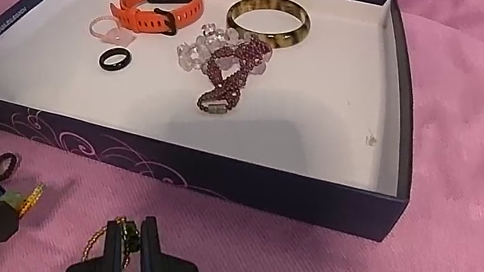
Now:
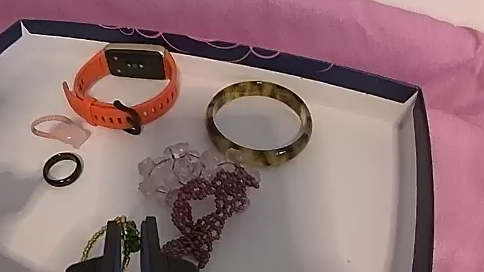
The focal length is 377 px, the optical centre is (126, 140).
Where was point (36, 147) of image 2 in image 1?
[91, 47]
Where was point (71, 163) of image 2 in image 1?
[122, 55]
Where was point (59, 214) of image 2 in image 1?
[114, 90]
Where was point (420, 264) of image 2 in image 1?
[404, 90]
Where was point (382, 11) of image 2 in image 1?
out of view
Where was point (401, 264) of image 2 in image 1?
[392, 104]
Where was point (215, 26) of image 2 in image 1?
out of view
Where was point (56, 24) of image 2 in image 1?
out of view
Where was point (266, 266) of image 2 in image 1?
[284, 106]
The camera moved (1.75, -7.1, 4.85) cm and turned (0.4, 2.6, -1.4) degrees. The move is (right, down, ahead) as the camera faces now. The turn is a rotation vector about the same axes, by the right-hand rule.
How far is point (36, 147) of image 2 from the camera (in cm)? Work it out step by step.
Same point in image 1: (91, 47)
Lens distortion: small
Without the rotation = (91, 47) rotated by (-0.4, -2.6, 1.4) degrees = (76, 48)
Parallax in y = 48 − 147 = -99 px
Pixels from centre = 48 − 140 = -92 px
Depth = (focal length × move down − pixels from centre × move ahead) / parallax = (377 × (-7.1) − (-92) × 4.85) / (-99) = (-2676.7 − (-446.2)) / (-99) = -2230.5 / (-99) = 22.5 cm
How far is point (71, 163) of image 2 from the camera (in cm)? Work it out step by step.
Same point in image 1: (122, 55)
Lens distortion: small
Without the rotation = (122, 55) rotated by (-0.4, -2.6, 1.4) degrees = (107, 57)
Parallax in y = 57 − 163 = -106 px
Pixels from centre = 57 − 140 = -83 px
Depth = (focal length × move down − pixels from centre × move ahead) / parallax = (377 × (-7.1) − (-83) × 4.85) / (-106) = (-2676.7 − (-402.55)) / (-106) = -2274.15 / (-106) = 21.5 cm
